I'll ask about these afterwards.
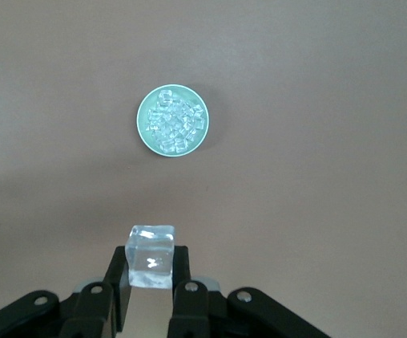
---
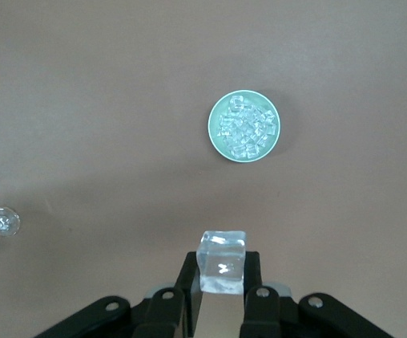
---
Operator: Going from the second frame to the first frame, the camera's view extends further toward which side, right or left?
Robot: right
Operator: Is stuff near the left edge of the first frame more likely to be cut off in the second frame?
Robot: no
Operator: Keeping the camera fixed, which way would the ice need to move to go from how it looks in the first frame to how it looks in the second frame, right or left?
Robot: right
